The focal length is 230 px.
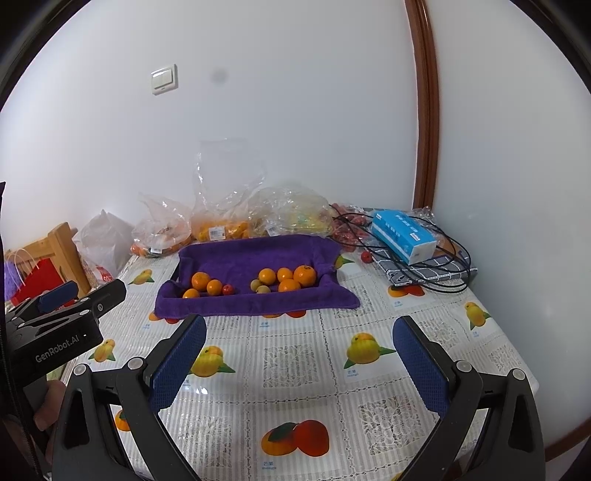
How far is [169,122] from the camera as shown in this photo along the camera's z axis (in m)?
0.525

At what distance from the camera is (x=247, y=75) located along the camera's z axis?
48.5 cm

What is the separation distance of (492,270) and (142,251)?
93.3 cm

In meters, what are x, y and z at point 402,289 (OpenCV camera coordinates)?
(0.204, 0.074, 0.415)

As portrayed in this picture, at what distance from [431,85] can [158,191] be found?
941 millimetres

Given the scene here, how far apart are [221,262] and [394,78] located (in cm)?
73.7

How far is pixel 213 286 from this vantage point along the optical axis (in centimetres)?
42.1

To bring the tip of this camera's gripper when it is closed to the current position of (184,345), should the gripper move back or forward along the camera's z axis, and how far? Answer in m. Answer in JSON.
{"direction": "back", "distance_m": 0.045}

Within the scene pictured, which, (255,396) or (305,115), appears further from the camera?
(305,115)

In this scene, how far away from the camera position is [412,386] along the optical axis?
0.248 metres

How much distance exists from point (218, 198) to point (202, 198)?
0.035m

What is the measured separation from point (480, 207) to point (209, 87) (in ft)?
2.621

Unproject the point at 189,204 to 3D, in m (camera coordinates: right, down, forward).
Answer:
(-0.363, -0.156, 0.677)

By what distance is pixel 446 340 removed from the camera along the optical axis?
0.300 metres

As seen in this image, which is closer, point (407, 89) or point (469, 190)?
point (469, 190)

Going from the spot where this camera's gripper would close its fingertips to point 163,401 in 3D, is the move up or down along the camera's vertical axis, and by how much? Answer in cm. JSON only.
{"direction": "down", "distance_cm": 1.9}

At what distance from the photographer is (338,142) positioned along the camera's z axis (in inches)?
24.22

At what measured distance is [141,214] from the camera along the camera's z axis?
67.1cm

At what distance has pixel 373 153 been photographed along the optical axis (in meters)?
0.636

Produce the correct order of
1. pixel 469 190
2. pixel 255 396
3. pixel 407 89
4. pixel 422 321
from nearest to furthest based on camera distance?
pixel 255 396
pixel 422 321
pixel 469 190
pixel 407 89

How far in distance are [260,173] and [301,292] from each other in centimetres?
29.4

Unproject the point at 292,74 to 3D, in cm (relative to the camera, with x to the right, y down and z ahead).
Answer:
(-2.0, -49.8, 49.5)

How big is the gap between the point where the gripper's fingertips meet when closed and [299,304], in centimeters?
26.9

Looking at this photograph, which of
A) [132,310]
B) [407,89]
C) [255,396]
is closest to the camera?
[255,396]

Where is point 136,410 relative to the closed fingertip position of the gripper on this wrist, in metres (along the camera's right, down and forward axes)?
(-0.050, 0.011, -0.088)

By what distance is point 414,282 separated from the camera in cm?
41.6

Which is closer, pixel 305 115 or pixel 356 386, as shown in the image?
pixel 356 386
